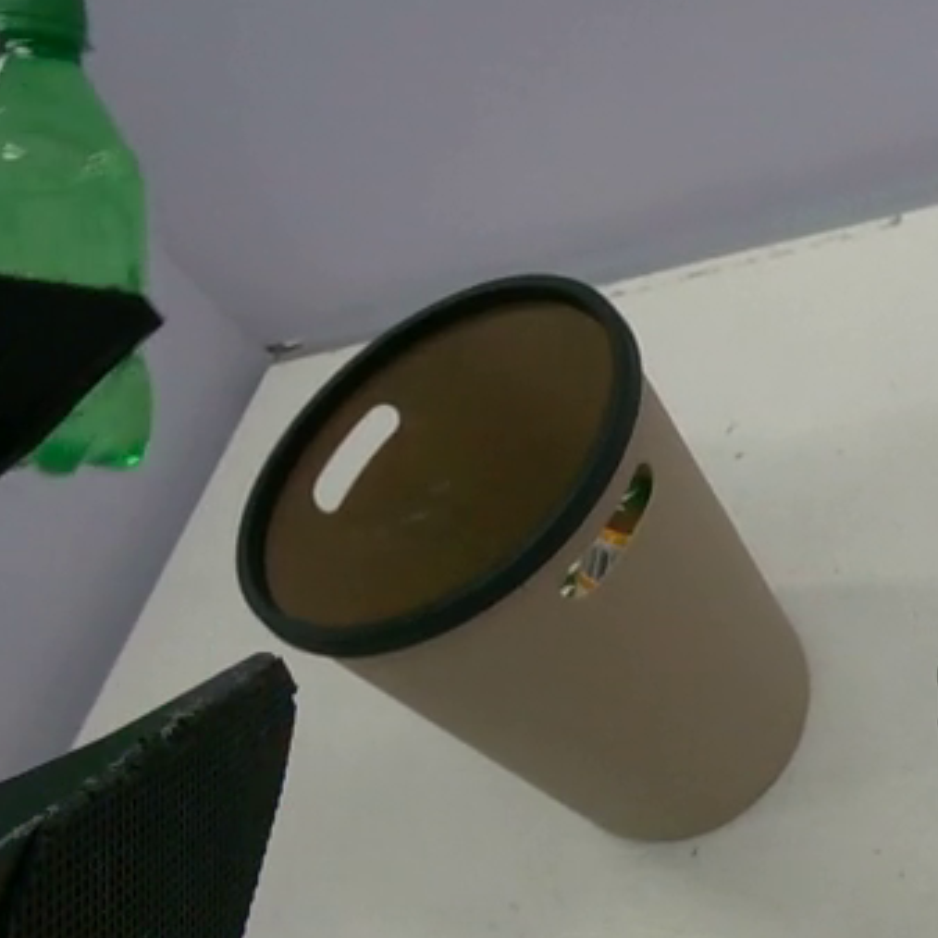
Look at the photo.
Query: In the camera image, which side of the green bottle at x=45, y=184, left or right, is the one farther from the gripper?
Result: Left
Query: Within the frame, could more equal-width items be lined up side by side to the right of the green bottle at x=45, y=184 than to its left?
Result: Yes
